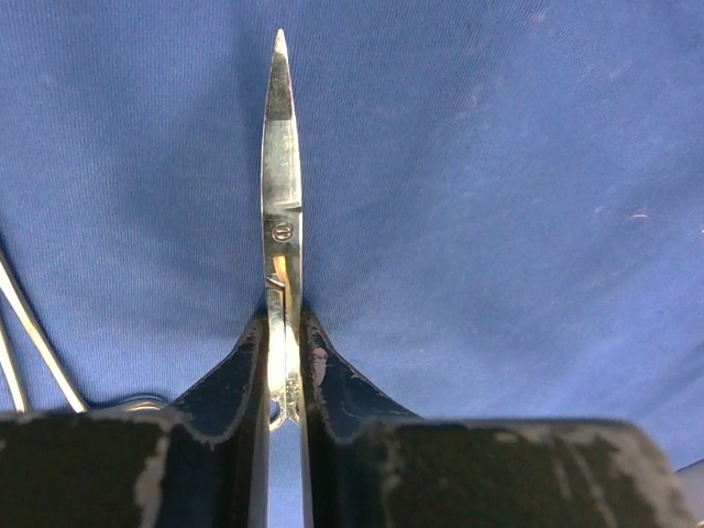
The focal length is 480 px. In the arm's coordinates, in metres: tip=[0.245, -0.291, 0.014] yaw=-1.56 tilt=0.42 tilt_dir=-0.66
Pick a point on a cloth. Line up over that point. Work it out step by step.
Cloth: pixel (525, 127)
Going straight down, the gripper lands at: (285, 324)
Gap right in the image ≈ 0.067 m
Gap up in the image ≈ 0.058 m
Image right, in the arm's axes = (cos(yaw), sin(yaw)) = (cos(-1.56), sin(-1.56)) = (0.011, -1.000)
Image up, in the arm's axes = (-sin(yaw), cos(yaw)) = (1.000, 0.011)
Move = gap right × image right + gap up × image up = 0.067 × (0.011, -1.000) + 0.058 × (1.000, 0.011) = (0.059, -0.066) m
Goal = tip + move = (0.245, -0.291) + (0.059, -0.066) = (0.304, -0.357) m
Length of the move = √(0.059² + (-0.066)²) = 0.089 m
Lined up already (within 0.02 m)? 0.089 ≥ 0.02, so no
